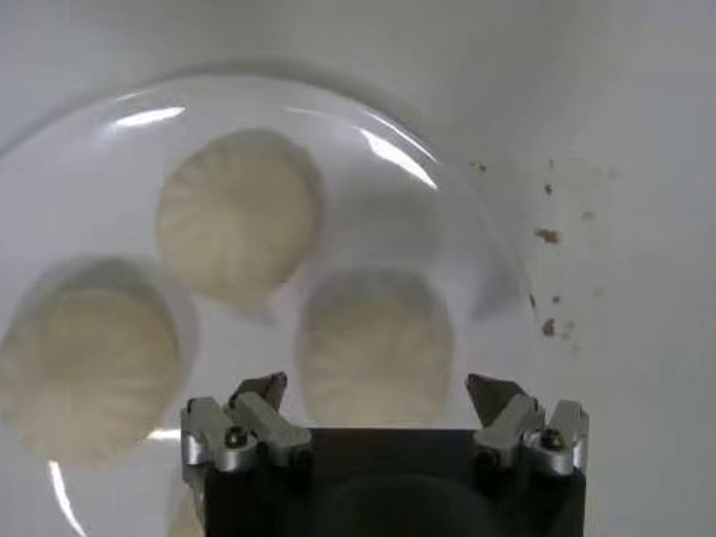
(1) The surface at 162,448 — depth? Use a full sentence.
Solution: The camera sees the surface at 162,448 at a depth of 0.239 m.
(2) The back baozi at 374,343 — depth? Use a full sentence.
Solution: The camera sees the back baozi at 374,343 at a depth of 0.264 m.
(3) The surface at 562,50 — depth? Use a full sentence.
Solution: The camera sees the surface at 562,50 at a depth of 0.301 m.
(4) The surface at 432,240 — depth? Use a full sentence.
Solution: The camera sees the surface at 432,240 at a depth of 0.268 m.
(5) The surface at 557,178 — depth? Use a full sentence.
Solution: The camera sees the surface at 557,178 at a depth of 0.294 m.
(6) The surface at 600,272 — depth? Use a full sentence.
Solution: The camera sees the surface at 600,272 at a depth of 0.295 m.
